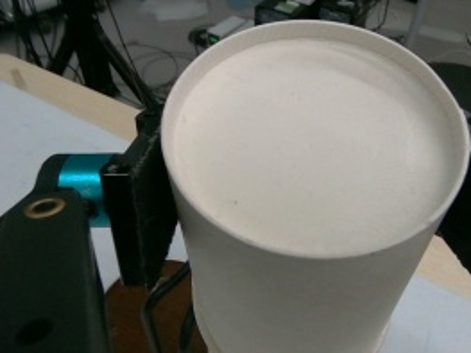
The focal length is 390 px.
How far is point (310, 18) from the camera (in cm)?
164.3
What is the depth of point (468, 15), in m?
1.629
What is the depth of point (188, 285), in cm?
35.3
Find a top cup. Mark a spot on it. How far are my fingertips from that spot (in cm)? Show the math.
Where the fingertips would meet: pixel (298, 172), depth ≈ 11.2 cm
Top cup: pixel (310, 196), depth ≈ 7.5 cm
Ahead = object depth − fingertip depth = 7.5 − 11.2 = -3.7 cm
Right of the fingertips ≈ -0.1 cm
Down from the fingertips ≈ 0.2 cm
Total distance = √(ahead² + right² + down²) = √((-3.7)² + (-0.1)² + 0.2²) = 3.7 cm
